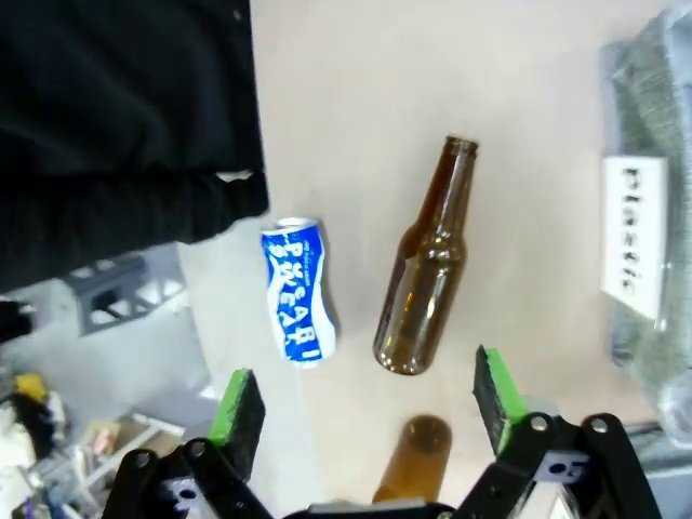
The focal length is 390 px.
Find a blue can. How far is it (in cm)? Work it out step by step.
Pixel: (294, 290)
Endpoints: (289, 217), (310, 367)
Apparent span = sqrt((310 - 289)^2 + (367 - 217)^2) = 151 px
True span: about 13.9 cm
Distance from the camera = focal length * true span / apparent span = 390 * 13.9 / 151 = 35.9 cm
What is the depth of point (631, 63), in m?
0.194
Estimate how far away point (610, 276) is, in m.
0.264
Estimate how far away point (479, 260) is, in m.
0.314
